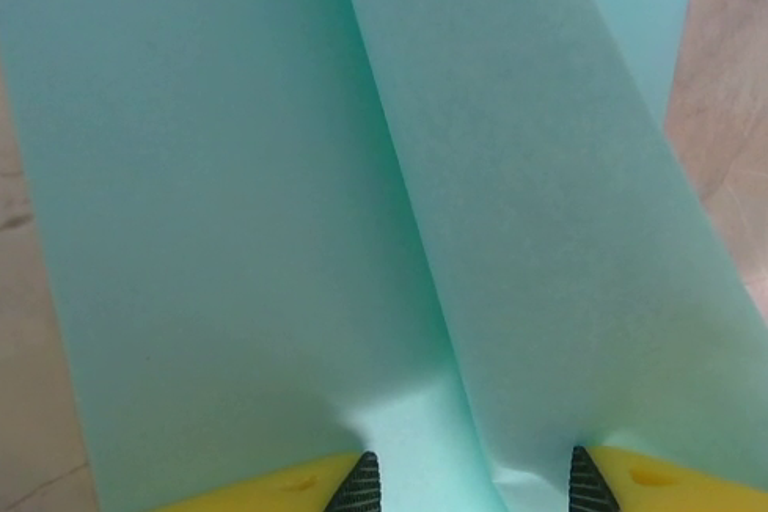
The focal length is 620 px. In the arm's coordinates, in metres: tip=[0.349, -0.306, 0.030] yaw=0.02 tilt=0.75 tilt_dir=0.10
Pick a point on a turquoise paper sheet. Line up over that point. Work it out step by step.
Turquoise paper sheet: at (247, 292)
Going straight down, the gripper lands at: (424, 442)
Error right in the picture ≈ -0.024 m
Error up in the picture ≈ 0.036 m
Picture right, in the arm's axes = (cos(yaw), sin(yaw)) = (cos(0.02), sin(0.02)) = (1.000, 0.020)
Picture up, in the arm's axes = (-sin(yaw), cos(yaw)) = (-0.020, 1.000)
Move = error right × picture right + error up × picture up = -0.024 × (1.000, 0.020) + 0.036 × (-0.020, 1.000) = (-0.025, 0.036) m
New position = tip + move = (0.349, -0.306) + (-0.025, 0.036) = (0.324, -0.270) m
Distance to move = √((-0.025)² + 0.036²) = 0.044 m
Already lined up (within 0.02 m)? 0.044 ≥ 0.02, so no
